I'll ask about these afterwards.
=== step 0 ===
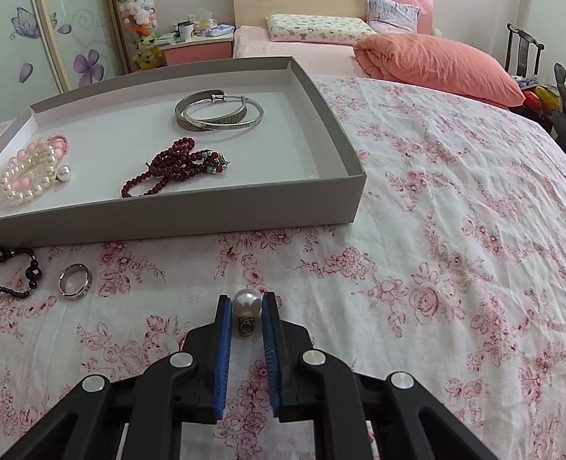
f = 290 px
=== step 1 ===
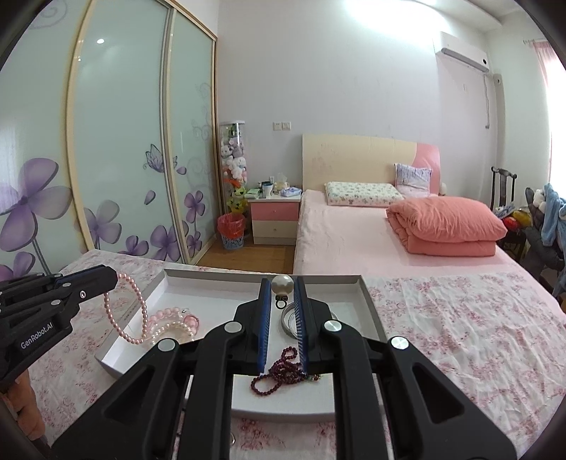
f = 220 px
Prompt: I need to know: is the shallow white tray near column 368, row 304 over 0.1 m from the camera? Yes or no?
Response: Yes.

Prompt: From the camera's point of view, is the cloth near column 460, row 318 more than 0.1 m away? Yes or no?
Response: Yes.

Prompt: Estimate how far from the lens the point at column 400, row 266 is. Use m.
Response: 0.907 m.

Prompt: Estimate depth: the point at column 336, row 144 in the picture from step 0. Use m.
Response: 0.172 m.

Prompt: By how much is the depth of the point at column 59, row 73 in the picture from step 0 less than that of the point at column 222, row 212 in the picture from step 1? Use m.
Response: 1.381 m.

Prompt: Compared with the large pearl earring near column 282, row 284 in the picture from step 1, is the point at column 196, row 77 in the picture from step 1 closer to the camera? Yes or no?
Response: No.

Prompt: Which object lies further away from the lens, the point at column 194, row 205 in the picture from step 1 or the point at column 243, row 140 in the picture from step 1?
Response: The point at column 243, row 140 in the picture from step 1.

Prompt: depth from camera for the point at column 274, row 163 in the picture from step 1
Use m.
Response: 2.123 m.

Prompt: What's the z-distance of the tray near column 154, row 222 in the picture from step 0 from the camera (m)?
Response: 0.136 m.

